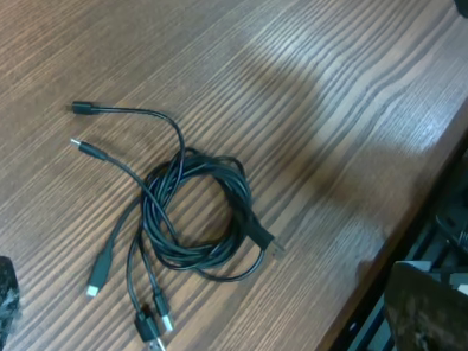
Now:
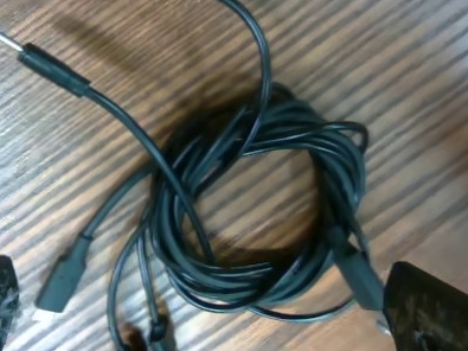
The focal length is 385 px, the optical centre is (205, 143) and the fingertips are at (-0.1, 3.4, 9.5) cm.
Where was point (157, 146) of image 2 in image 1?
[141, 180]
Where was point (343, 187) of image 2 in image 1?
[237, 194]
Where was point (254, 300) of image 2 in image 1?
[202, 260]
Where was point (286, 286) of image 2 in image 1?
[220, 252]
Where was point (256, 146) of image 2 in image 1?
[185, 175]
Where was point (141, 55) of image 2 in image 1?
[126, 147]
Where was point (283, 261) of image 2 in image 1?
[218, 242]
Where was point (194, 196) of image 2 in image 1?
[163, 208]
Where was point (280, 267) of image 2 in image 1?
[216, 243]
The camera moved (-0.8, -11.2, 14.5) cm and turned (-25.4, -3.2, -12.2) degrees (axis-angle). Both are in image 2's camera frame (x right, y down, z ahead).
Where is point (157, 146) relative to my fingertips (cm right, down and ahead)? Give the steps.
Same point in image 1: (141, 180)
Lens distortion: small
Corrected for the turn = (141, 180) rotated by (25.4, 3.2, 12.2) degrees = (172, -8)
Parallax in y = -8 − 146 = -154 px
Pixels from centre = -8 − 143 = -151 px
Depth = (focal length × move down − pixels from centre × move ahead) ÷ parallax = (385 × (-11.2) − (-151) × 14.5) ÷ (-154) = (-4312 − (-2189.5)) ÷ (-154) = -2122.5 ÷ (-154) = 13.8 cm
Right of the camera = (x − centre x) × depth ÷ focal length = (157 − 205) × 13.8 ÷ 385 = -1.7 cm
Down from the camera = (y − centre y) × depth ÷ focal length = (146 − 143) × 13.8 ÷ 385 = 0.1 cm
Offset = (right, down, depth) − fingertips = (-1.7, 0.1, 13.8) − (-0.1, 3.4, 9.5) = (-1.6, -3.3, 4.3) cm
Between the fingers? no
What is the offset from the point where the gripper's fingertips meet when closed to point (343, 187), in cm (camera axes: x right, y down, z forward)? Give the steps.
Same point in image 1: (237, 194)
Lens distortion: small
Corrected for the turn = (237, 194) rotated by (25.4, 3.2, 12.2) degrees = (267, 29)
Parallax in y = 29 − 187 = -158 px
Pixels from centre = 29 − 143 = -114 px
Depth = (focal length × move down − pixels from centre × move ahead) ÷ parallax = (385 × (-11.2) − (-114) × 14.5) ÷ (-158) = (-4312 − (-1653)) ÷ (-158) = -2659 ÷ (-158) = 16.8 cm
Right of the camera = (x − centre x) × depth ÷ focal length = (343 − 205) × 16.8 ÷ 385 = 6.0 cm
Down from the camera = (y − centre y) × depth ÷ focal length = (187 − 143) × 16.8 ÷ 385 = 1.9 cm
Offset = (right, down, depth) − fingertips = (6.0, 1.9, 16.8) − (-0.1, 3.4, 9.5) = (6.1, -1.5, 7.3) cm
Between the fingers? no
